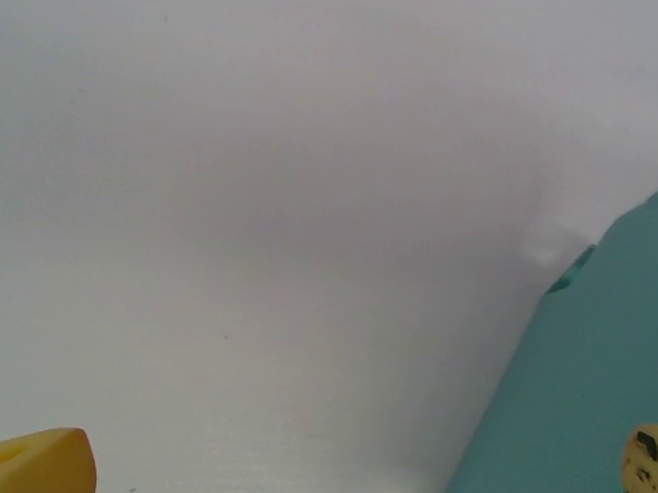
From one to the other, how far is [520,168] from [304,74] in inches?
5.87

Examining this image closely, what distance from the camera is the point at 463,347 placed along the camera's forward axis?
292 mm

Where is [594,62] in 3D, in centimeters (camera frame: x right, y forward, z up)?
(19.5, 37.8, 13.5)

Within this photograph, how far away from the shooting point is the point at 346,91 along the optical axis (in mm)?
323

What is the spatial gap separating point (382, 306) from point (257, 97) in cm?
14.0

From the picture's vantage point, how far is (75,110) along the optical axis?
0.923ft

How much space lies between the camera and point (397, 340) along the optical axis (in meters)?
0.284

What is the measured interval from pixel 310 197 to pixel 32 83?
0.156 m

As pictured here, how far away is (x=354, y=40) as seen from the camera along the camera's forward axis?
335 millimetres

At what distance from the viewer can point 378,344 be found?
0.923 feet

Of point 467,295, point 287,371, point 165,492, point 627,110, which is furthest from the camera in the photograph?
point 627,110

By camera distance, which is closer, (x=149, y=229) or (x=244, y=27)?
(x=149, y=229)

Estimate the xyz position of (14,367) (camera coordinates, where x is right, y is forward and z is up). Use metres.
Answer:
(-0.142, 0.240, -0.055)

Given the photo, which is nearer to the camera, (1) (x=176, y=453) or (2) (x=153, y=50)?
(1) (x=176, y=453)

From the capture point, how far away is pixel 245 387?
10.23 inches

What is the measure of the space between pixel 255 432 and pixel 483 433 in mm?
119

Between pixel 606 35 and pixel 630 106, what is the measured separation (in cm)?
6.0

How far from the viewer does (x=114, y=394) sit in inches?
9.68

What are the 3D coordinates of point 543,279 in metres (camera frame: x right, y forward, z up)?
(0.132, 0.316, -0.020)

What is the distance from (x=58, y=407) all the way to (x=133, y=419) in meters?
0.033

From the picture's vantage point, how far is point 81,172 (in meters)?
0.273

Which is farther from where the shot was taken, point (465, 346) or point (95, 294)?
point (465, 346)

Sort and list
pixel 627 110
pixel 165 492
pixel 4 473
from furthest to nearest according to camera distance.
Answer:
pixel 627 110, pixel 165 492, pixel 4 473
